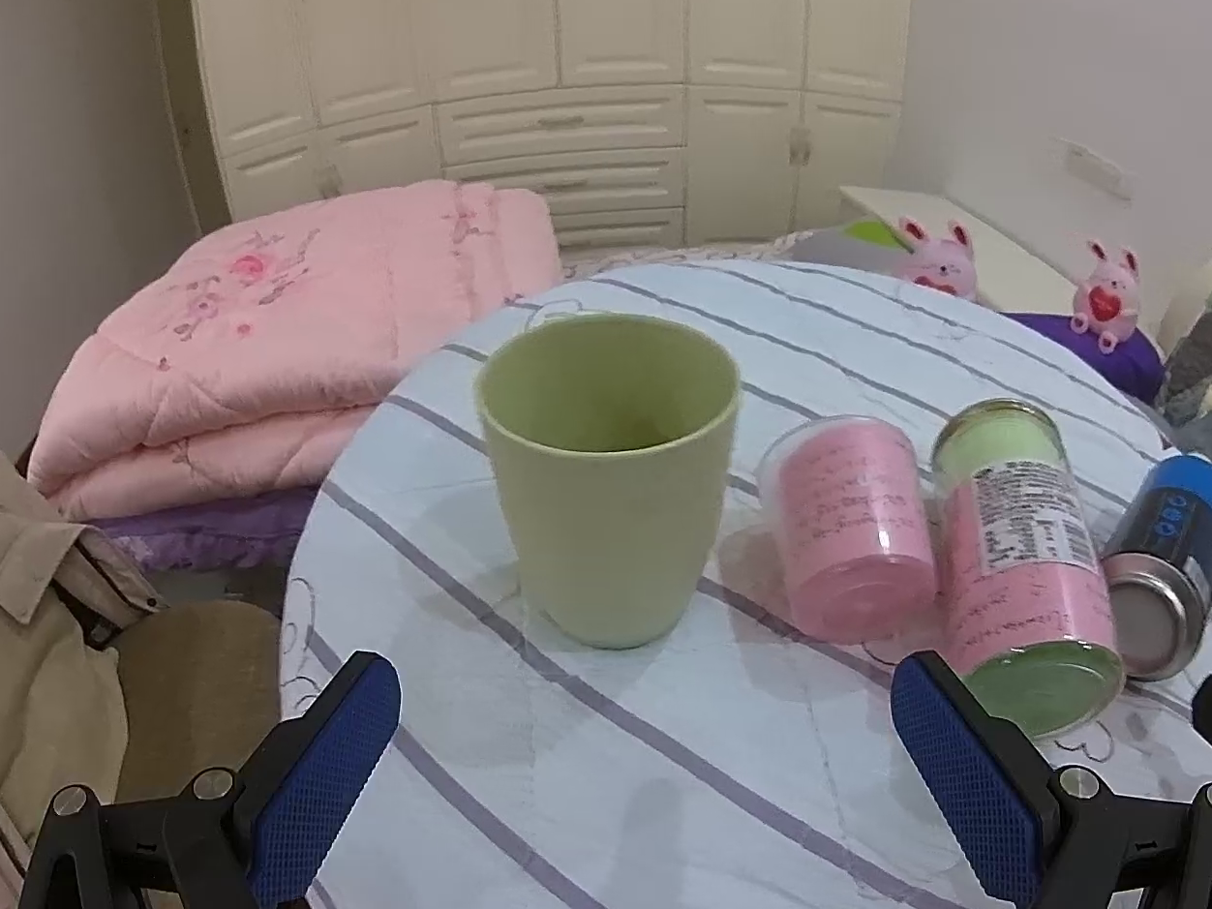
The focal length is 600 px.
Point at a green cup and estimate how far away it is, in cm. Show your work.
Location: (608, 418)
Edge pixels: (568, 634), (621, 315)
Span in pixels = √((621 - 568)² + (634 - 315)²) = 323 px
Real span ≈ 11.3 cm
Depth = focal length × real span / span in pixels = 600 × 11.3 / 323 = 21.0 cm
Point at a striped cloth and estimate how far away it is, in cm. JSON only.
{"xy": [679, 867], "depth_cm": 15.5}
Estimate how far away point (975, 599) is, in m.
0.174
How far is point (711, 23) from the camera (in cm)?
144.8
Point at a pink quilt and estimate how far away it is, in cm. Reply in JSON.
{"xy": [231, 378], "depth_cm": 66.2}
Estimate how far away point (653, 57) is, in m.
1.520
